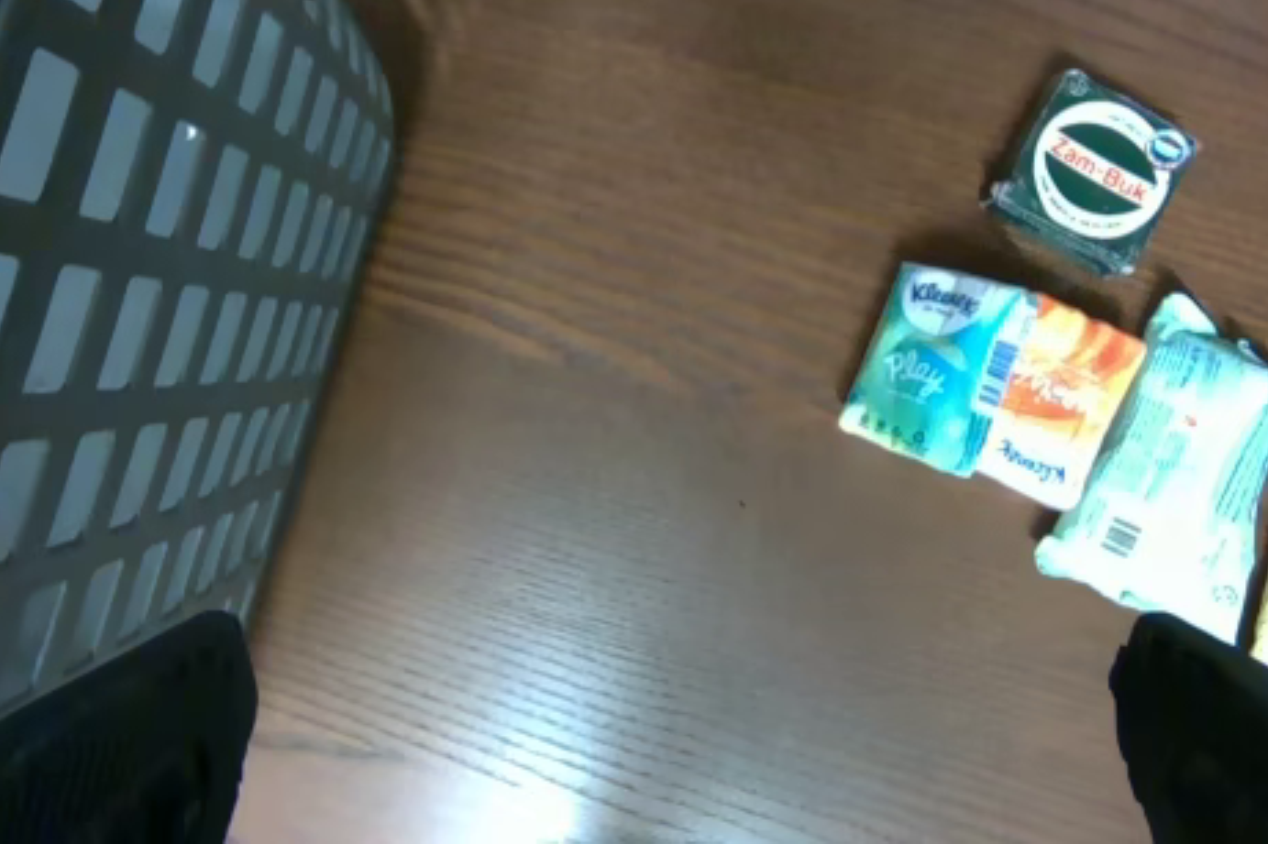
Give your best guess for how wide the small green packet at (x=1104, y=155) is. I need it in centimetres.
6.1
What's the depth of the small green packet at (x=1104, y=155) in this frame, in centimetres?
35.8
